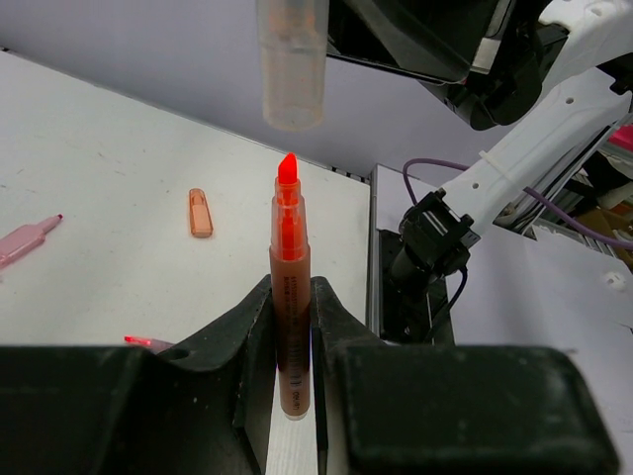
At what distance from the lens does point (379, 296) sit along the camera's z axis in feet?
1.69

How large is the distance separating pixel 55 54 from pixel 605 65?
810mm

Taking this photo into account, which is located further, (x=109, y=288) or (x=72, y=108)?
(x=72, y=108)

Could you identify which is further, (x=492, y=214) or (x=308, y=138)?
(x=308, y=138)

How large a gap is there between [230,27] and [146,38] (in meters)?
0.15

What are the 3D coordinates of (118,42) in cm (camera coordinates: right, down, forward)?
(-32.3, -33.7, 65.0)

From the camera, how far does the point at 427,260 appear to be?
464 mm

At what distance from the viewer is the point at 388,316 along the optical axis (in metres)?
0.50

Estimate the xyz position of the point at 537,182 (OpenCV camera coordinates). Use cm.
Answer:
(38.0, -9.7, 64.1)

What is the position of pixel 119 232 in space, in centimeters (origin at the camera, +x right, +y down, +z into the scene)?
(-22.6, -1.1, 46.0)

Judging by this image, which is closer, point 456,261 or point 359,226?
point 456,261

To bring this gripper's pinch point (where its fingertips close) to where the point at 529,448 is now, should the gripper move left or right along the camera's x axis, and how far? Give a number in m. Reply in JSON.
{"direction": "right", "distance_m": 0.022}

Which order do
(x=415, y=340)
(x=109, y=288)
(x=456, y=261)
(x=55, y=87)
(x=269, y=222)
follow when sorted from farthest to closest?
(x=55, y=87), (x=269, y=222), (x=415, y=340), (x=456, y=261), (x=109, y=288)

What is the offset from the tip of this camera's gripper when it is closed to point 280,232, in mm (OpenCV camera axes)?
(-2, -19, -52)

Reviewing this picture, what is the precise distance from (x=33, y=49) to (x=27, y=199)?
1.310ft

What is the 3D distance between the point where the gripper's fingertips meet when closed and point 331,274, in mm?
383

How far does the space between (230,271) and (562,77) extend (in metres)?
0.38

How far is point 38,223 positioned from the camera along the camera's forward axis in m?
0.43

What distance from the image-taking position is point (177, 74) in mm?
674

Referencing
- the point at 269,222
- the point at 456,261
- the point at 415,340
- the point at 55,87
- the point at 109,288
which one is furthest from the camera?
the point at 55,87

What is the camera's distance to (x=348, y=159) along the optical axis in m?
0.75

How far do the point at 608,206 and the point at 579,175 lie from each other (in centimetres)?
74.2

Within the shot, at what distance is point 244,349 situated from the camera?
79mm

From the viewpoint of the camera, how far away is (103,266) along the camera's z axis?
0.42 m

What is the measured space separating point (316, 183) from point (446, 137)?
0.846ft

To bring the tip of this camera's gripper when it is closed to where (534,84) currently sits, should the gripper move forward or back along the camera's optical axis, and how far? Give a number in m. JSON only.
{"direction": "forward", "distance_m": 0.083}

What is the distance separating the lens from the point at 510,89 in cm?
22.8
